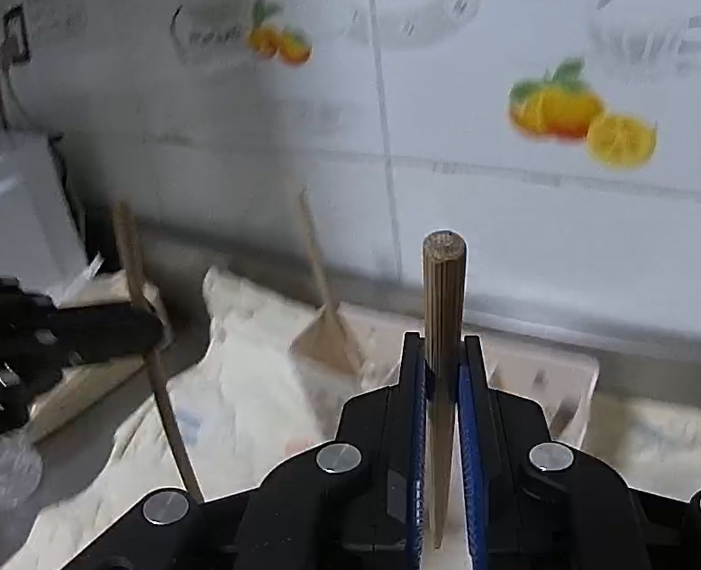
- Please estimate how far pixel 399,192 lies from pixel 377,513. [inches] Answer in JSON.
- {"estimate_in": 14.7}
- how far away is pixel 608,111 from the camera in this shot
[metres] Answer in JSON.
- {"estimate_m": 0.304}
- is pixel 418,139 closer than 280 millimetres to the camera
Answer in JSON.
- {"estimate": false}
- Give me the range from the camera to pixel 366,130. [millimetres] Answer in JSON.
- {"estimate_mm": 416}
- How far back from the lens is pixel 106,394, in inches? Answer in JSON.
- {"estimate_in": 22.8}
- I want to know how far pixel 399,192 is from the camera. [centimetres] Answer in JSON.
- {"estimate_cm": 43.0}
